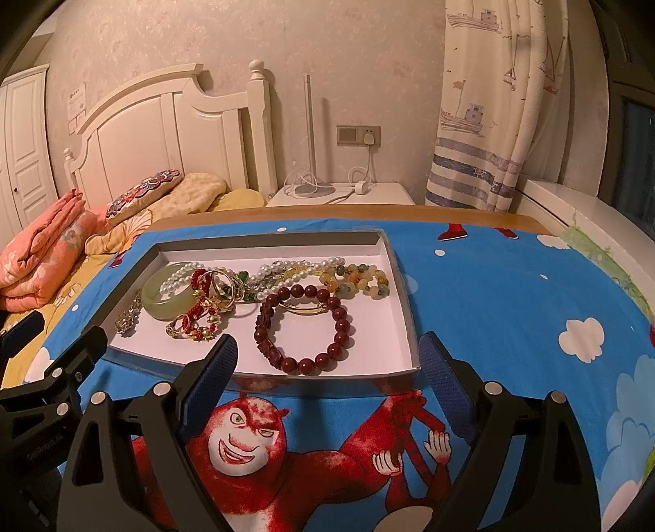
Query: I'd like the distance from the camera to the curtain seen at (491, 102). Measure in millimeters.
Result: It's about 488 mm away.
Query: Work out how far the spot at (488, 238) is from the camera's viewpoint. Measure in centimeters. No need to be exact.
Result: The depth is 31 cm.
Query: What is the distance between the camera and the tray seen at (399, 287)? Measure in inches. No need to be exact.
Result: The depth is 8 in.
